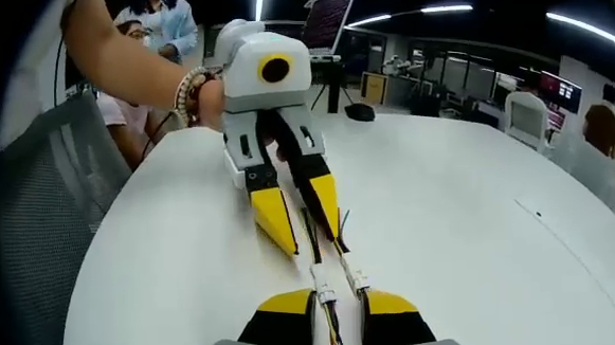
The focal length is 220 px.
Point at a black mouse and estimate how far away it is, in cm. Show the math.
Pixel: (359, 111)
Edge pixels: (346, 112), (374, 112)
Apparent span = 374 − 346 = 28 px
True span ≈ 7.0 cm
Distance = focal length × true span / apparent span = 220 × 7.0 / 28 = 55.0 cm
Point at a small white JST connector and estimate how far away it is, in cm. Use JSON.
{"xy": [326, 293], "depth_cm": 14.2}
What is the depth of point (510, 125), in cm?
168.2
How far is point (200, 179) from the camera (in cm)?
25.8
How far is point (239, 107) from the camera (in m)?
0.173
